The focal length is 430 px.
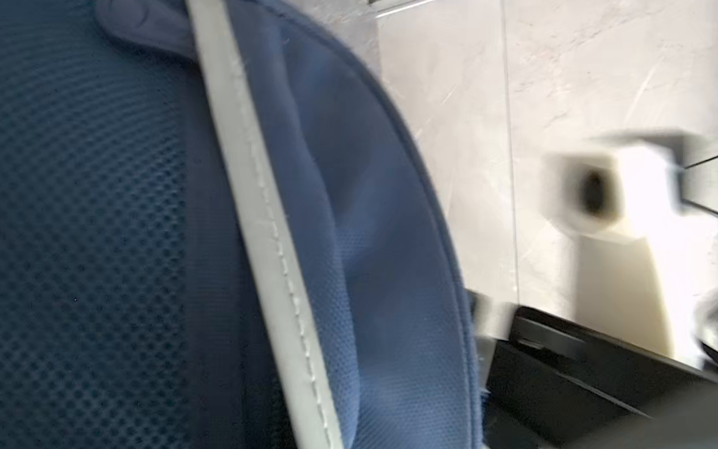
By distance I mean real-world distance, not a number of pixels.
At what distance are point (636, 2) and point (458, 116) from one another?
26.2 cm

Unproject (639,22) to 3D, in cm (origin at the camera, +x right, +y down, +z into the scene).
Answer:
(37.6, -25.1, 62.7)

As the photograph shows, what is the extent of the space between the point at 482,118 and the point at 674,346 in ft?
1.959

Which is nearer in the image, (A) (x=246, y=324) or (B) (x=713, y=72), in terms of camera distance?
(A) (x=246, y=324)

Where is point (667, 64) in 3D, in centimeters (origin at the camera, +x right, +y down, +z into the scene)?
(40.8, -19.6, 62.0)

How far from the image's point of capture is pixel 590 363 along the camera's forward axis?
171 millimetres

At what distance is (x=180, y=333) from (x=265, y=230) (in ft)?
0.084

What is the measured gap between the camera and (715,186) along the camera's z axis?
614mm

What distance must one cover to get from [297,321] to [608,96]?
702 millimetres

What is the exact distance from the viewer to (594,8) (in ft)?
2.111

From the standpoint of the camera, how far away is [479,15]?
69.7cm

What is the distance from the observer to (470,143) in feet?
2.372

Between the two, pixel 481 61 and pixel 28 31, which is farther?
pixel 481 61

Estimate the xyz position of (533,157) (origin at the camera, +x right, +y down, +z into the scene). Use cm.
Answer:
(26.4, -9.4, 69.3)

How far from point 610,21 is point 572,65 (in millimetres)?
66

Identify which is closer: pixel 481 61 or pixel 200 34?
pixel 200 34

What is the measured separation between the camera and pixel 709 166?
615mm

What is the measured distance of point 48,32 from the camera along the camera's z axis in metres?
0.074

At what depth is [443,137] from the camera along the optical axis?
73.7 centimetres

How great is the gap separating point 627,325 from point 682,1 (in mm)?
622

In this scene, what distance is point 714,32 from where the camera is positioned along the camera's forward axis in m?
0.598
